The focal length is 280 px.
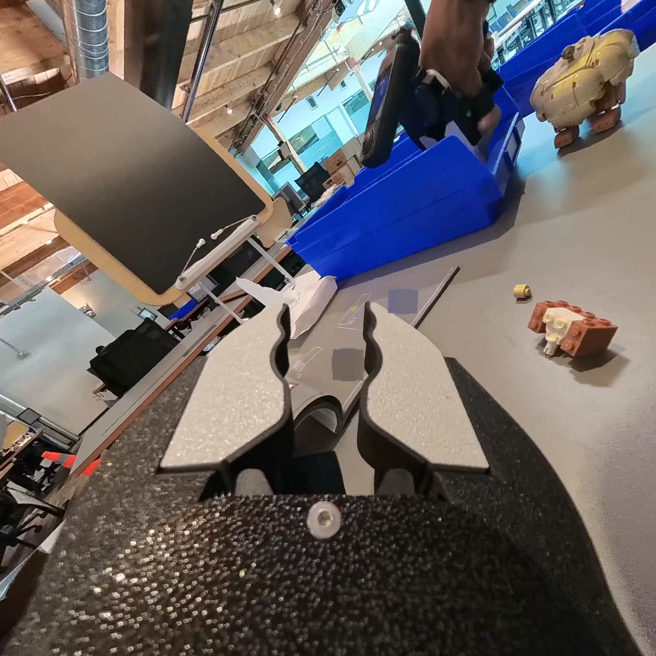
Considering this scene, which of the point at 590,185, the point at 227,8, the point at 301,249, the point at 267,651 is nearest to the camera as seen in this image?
the point at 267,651

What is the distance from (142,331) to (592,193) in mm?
2835

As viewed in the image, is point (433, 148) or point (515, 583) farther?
point (433, 148)

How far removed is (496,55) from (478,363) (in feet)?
20.675

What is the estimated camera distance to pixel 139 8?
2298mm

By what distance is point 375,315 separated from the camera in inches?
4.49

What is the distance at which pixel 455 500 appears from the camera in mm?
55

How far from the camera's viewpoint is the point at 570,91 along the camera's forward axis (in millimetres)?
274

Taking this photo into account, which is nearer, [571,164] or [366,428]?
[366,428]

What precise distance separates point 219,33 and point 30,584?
19.918 feet

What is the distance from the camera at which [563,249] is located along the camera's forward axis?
8.15 inches

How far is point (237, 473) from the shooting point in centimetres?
6.3

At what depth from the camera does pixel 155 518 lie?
52 millimetres

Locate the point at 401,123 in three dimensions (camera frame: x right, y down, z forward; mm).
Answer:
(97, -268, 370)

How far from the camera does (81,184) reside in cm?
49.5

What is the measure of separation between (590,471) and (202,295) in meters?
2.478

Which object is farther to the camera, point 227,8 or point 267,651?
point 227,8

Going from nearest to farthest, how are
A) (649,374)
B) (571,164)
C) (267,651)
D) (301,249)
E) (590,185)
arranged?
(267,651) < (649,374) < (590,185) < (571,164) < (301,249)

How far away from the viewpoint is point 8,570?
290.4 cm

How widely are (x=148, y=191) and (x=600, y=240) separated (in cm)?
65.1

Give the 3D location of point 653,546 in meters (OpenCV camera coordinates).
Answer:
(0.104, 0.070, 0.089)

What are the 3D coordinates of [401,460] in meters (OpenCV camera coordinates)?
(0.017, 0.031, 0.065)

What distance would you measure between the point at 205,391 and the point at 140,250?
54.5 cm
